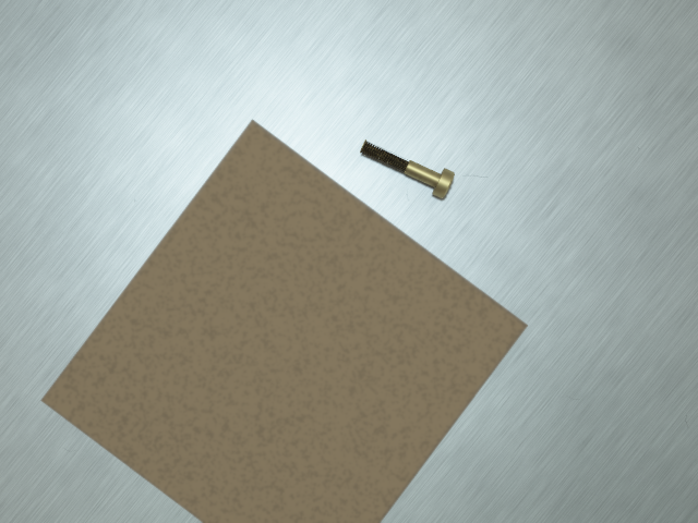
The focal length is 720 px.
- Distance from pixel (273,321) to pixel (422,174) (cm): 22.4 cm
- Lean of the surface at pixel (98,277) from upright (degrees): 90 deg
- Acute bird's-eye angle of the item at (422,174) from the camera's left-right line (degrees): 25 deg
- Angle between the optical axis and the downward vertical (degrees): 0 deg
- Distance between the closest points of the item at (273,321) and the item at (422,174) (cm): 3.7 cm
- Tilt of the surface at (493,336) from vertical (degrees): 90 deg
